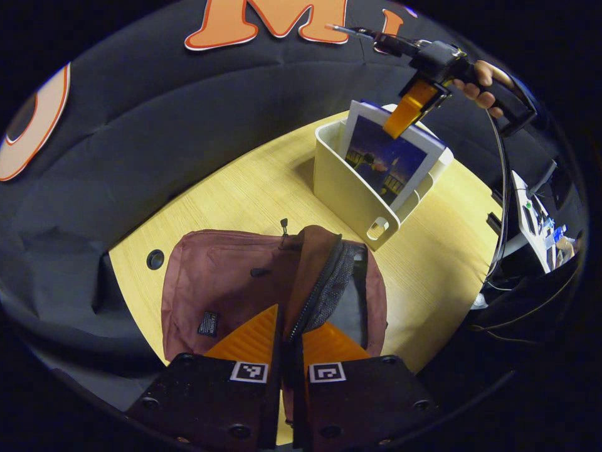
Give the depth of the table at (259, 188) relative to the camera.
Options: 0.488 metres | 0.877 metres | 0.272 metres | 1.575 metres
0.488 metres
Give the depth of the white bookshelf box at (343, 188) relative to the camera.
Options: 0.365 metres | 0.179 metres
0.365 metres
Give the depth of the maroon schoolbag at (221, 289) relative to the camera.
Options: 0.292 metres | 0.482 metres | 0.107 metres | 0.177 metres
0.292 metres
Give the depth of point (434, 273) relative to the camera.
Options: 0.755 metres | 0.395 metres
0.395 metres
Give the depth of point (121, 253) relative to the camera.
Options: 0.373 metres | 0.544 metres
0.373 metres
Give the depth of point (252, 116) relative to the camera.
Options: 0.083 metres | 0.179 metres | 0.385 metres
0.385 metres
